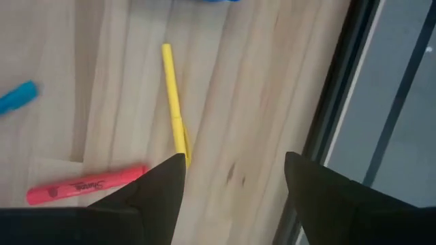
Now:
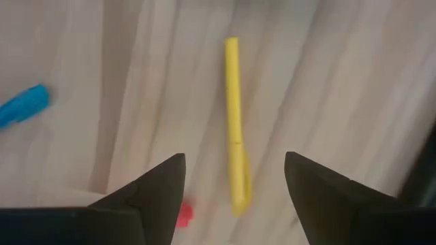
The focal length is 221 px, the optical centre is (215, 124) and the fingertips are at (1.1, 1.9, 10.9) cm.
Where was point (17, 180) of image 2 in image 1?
[13, 154]
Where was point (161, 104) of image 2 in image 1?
[120, 94]
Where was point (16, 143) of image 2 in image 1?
[11, 126]
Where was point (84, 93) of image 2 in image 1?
[62, 86]
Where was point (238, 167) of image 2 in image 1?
[179, 134]
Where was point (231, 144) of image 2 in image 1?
[173, 118]
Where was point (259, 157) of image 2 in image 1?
[196, 128]
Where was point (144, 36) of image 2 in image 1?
[104, 44]
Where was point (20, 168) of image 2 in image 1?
[15, 144]
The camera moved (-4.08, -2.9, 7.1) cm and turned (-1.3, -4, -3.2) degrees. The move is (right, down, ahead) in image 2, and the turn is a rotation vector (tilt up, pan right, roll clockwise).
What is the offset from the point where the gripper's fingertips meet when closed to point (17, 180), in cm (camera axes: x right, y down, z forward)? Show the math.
Same point in image 1: (13, 154)
Lens distortion: small
With the camera's turn undone = (13, 154) rotated by (1.3, 4, 3.2) degrees = (39, 137)
Disparity in y = 137 - 180 = -43 px
Pixels from centre = 137 - 124 = 13 px
Depth = (focal length · move down - pixels from centre · move ahead) / disparity = (221 · (-2.9) - 13 · 7.1) / (-43) = (-640.9 - 92.3) / (-43) = -733.2 / (-43) = 17.1 cm
Right of the camera ≈ -15.5 cm
Down from the camera ≈ 4.4 cm
Offset = (right, down, depth) - fingertips = (-15.5, 4.4, 17.1) - (1.1, 1.9, 10.9) = (-16.6, 2.5, 6.2) cm
Between the fingers? no
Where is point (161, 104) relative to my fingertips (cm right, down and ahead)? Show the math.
Same point in image 1: (120, 94)
Lens distortion: small
With the camera's turn undone = (120, 94) rotated by (1.3, 4, 3.2) degrees = (139, 85)
Disparity in x = 139 - 161 = -22 px
Pixels from centre = 139 - 215 = -76 px
Depth = (focal length · move right - pixels from centre · move ahead) / disparity = (221 · (-4.08) - (-76) · 7.1) / (-22) = (-901.68 - (-539.6)) / (-22) = -362.08 / (-22) = 16.5 cm
Right of the camera = (x - centre x) · depth / focal length = (161 - 215) · 16.5 / 221 = -4.0 cm
Down from the camera = (y - centre y) · depth / focal length = (104 - 124) · 16.5 / 221 = -1.5 cm
Offset = (right, down, depth) - fingertips = (-4.0, -1.5, 16.5) - (1.1, 1.9, 10.9) = (-5.1, -3.4, 5.6) cm
Between the fingers? no
